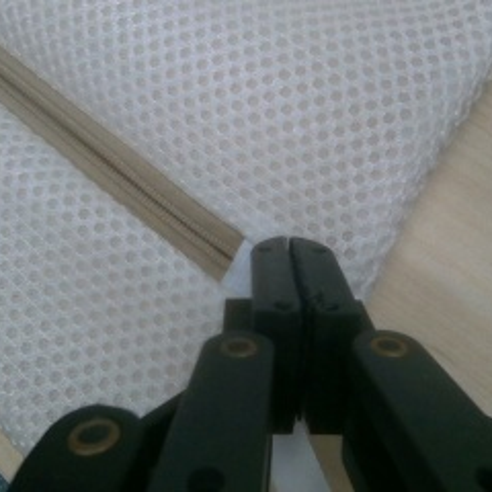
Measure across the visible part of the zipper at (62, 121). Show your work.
Real size: about 1.0 cm
Endpoints: (49, 140), (74, 107)
Size in the image = sqrt((74 - 49)^2 + (140 - 107)^2) = 41 px
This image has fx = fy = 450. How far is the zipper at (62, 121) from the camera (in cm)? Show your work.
Distance = focal length * real size / size in the image = 450 * 1.0 / 41 = 11.0 cm
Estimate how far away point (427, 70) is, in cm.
9.6
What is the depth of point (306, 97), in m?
0.099
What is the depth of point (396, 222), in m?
0.095
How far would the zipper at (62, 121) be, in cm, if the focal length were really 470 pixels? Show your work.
Distance = focal length * real size / size in the image = 470 * 1.0 / 41 = 11.5 cm
